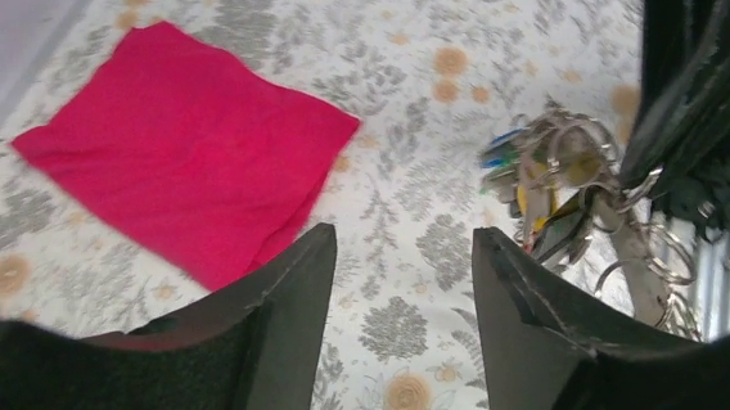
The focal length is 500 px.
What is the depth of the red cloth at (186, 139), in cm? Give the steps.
True size ≈ 21.9 cm
Edges: (126, 233), (238, 60)
Apparent size = √((238 − 126)² + (233 − 60)²) = 206 px
Distance from the camera = focal length × true size ÷ apparent size = 500 × 21.9 ÷ 206 = 53.2 cm
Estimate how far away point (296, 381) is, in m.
0.100
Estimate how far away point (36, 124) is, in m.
0.556
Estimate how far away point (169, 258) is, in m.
0.483
